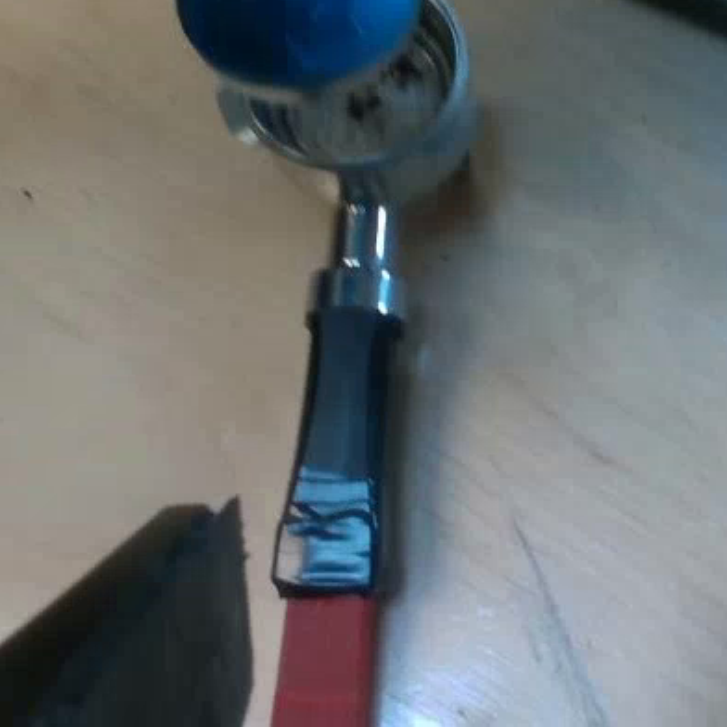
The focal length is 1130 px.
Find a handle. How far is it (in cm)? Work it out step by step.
Location: (331, 522)
Edge pixels: (323, 593), (357, 306)
Apparent span = √((357 - 323)² + (593 - 306)²) = 289 px
Real span ≈ 7.1 cm
Depth = focal length · real span / apparent span = 1130 · 7.1 / 289 = 27.8 cm
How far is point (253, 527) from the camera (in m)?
0.303
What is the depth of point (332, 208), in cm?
34.2
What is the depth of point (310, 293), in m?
0.295
